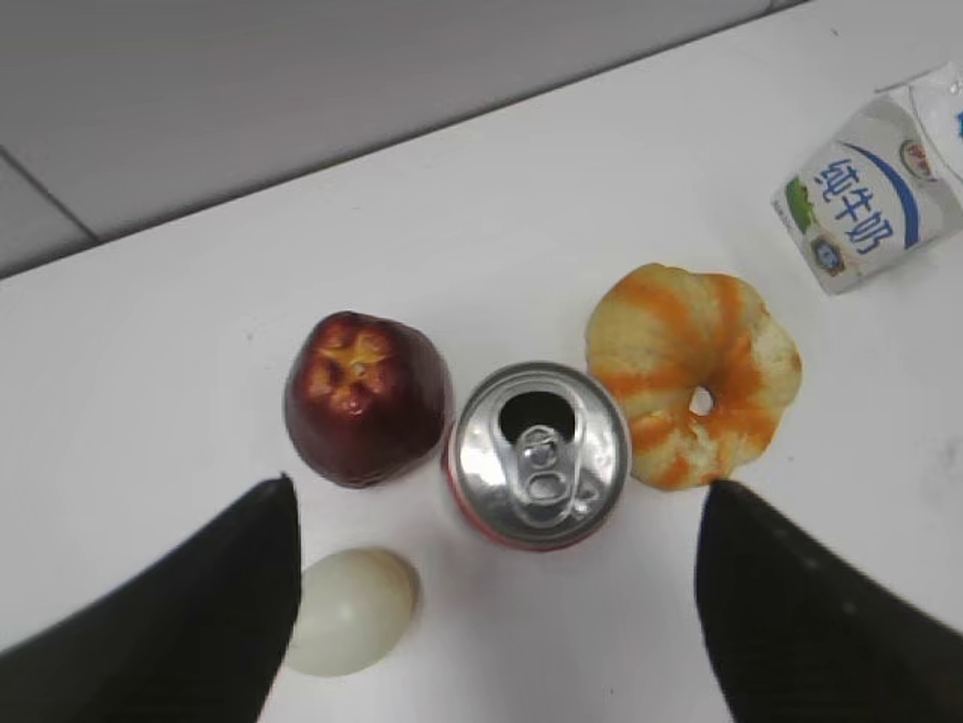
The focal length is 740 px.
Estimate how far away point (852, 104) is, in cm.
42.9
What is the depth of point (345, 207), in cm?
38.6
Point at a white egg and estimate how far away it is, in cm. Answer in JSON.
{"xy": [354, 610], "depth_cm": 29.2}
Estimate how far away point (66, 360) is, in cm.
34.8
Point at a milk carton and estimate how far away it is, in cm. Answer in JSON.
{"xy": [865, 187], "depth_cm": 33.8}
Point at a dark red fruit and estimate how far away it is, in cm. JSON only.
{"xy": [364, 395], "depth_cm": 28.6}
